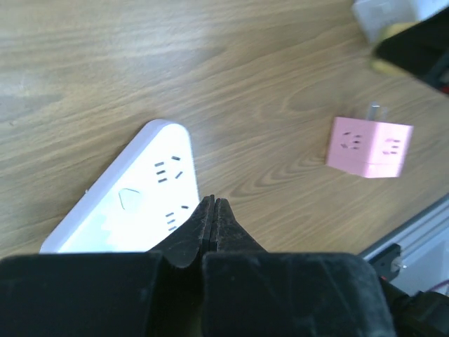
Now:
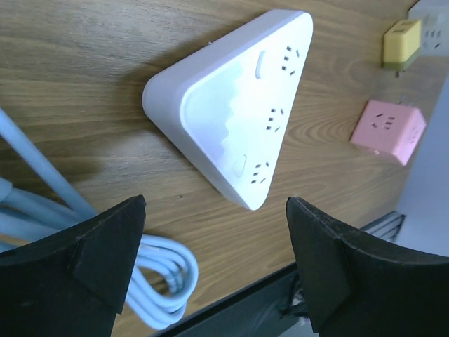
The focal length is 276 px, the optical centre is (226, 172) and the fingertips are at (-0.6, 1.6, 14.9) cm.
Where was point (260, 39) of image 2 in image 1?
[116, 181]
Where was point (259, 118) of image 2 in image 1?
[153, 229]
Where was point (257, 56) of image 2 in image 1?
[118, 196]
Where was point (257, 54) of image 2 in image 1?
[117, 195]
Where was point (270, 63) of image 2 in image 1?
[139, 189]
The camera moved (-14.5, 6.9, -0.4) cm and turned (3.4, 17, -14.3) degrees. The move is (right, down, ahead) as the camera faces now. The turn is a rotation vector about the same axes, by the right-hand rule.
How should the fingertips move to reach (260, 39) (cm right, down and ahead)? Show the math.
Same point in image 1: (116, 181)
Lens distortion: small
With the camera's turn undone = (116, 181) rotated by (-3.4, -17, 14.3) degrees = (5, 156)
Shift in x = 5 − 260 = -255 px
Pixels from centre = 5 − 226 = -221 px
Depth = (focal length × move right − pixels from centre × move ahead) ÷ shift = (276 × (-14.5) − (-221) × (-0.4)) ÷ (-255) = (-4002 − 88.4) ÷ (-255) = -4090.4 ÷ (-255) = 16.0 cm
Right of the camera = (x − centre x) × depth ÷ focal length = (260 − 226) × 16.0 ÷ 276 = 2.0 cm
Down from the camera = (y − centre y) × depth ÷ focal length = (39 − 172) × 16.0 ÷ 276 = -7.7 cm
From the fingertips = (right, down, depth) − fingertips = (2.0, -7.7, 16.0) − (-0.6, 1.6, 14.9) = (2.6, -9.3, 1.1) cm
Would closing now pinch that exact spot? no
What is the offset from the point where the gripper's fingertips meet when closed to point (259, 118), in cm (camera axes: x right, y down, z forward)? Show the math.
Same point in image 1: (153, 229)
Lens distortion: small
With the camera's turn undone = (153, 229) rotated by (-3.4, -17, 14.3) degrees = (37, 222)
Shift in x = 37 − 259 = -222 px
Pixels from centre = 37 − 226 = -189 px
Depth = (focal length × move right − pixels from centre × move ahead) ÷ shift = (276 × (-14.5) − (-189) × (-0.4)) ÷ (-222) = (-4002 − 75.6) ÷ (-222) = -4077.6 ÷ (-222) = 18.4 cm
Right of the camera = (x − centre x) × depth ÷ focal length = (259 − 226) × 18.4 ÷ 276 = 2.2 cm
Down from the camera = (y − centre y) × depth ÷ focal length = (118 − 172) × 18.4 ÷ 276 = -3.6 cm
From the fingertips = (right, down, depth) − fingertips = (2.2, -3.6, 18.4) − (-0.6, 1.6, 14.9) = (2.8, -5.2, 3.5) cm
Would closing now pinch that exact spot? no
